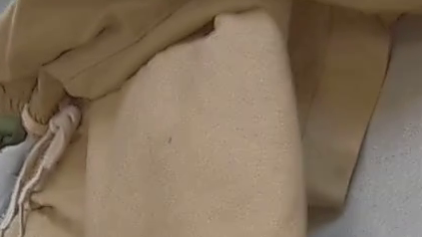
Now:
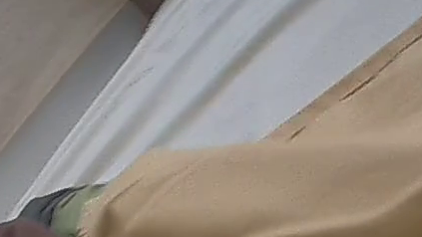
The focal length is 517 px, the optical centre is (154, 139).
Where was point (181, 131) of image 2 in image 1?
hidden
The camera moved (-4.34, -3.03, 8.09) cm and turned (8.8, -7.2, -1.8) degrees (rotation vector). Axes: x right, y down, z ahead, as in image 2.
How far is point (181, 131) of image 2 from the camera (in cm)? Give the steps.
Same point in image 1: hidden, so can't triangulate
Depth by eye ≈ 52.3 cm
